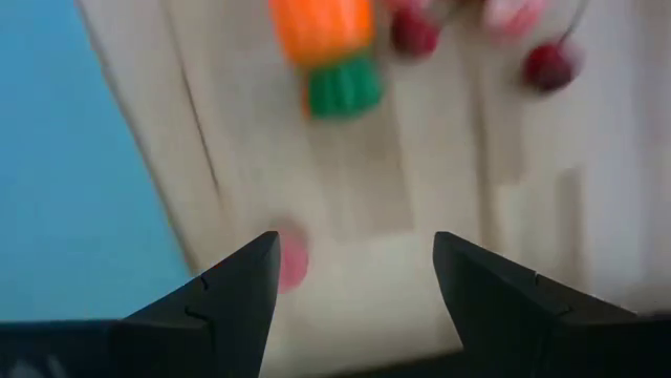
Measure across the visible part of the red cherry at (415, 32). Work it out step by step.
Physical size ≈ 2.0 cm
Edge pixels: (391, 28), (437, 37)
Size in pixels = √((437 - 391)² + (37 - 28)²) = 47 px
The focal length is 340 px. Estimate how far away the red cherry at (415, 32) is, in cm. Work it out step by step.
Depth = focal length × physical size / size in pixels = 340 × 2.0 / 47 = 14.5 cm
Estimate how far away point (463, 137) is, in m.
0.16
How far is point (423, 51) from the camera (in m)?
0.14
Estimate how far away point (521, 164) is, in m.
0.17
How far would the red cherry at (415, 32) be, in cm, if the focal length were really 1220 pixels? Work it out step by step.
Depth = focal length × physical size / size in pixels = 1220 × 2.0 / 47 = 51.9 cm
